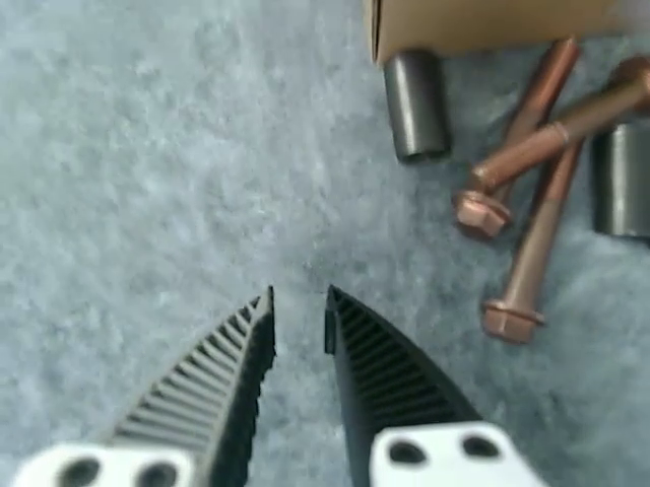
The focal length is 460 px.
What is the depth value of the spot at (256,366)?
10.4 centimeters
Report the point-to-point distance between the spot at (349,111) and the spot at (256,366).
9.4 centimeters
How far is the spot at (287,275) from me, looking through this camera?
15.2 centimeters
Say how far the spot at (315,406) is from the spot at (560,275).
8.8 centimeters
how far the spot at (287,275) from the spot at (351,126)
5.5 centimeters
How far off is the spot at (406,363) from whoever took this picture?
9.9 centimeters
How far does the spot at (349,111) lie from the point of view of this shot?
15.7 centimeters
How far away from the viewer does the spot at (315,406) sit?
14.8 centimeters
